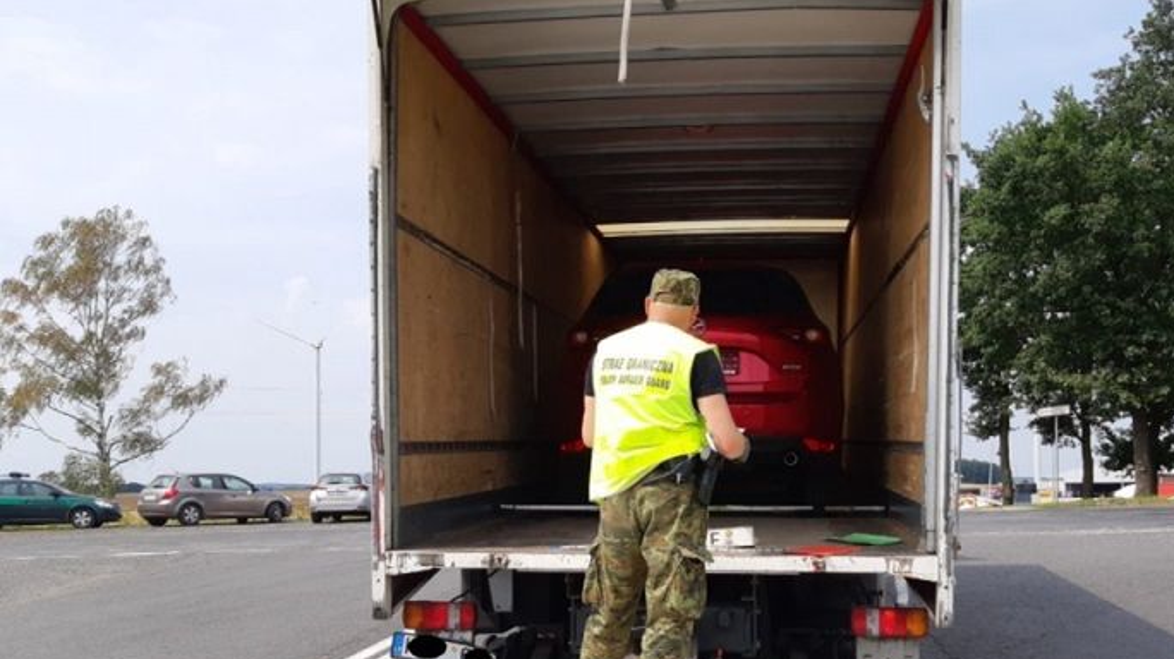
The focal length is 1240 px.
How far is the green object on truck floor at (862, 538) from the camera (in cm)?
588.1
